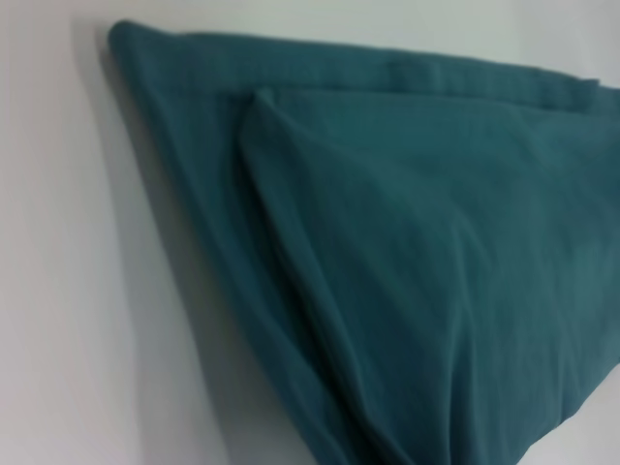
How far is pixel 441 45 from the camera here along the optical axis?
0.370m

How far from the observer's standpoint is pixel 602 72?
22.60 inches

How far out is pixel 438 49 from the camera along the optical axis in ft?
1.199

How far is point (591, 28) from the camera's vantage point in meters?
0.585

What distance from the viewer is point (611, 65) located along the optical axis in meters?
0.603

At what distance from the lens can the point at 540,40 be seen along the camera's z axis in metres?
0.478

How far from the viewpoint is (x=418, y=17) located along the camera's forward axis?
36.0cm

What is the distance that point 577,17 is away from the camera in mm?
562

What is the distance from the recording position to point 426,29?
363 mm
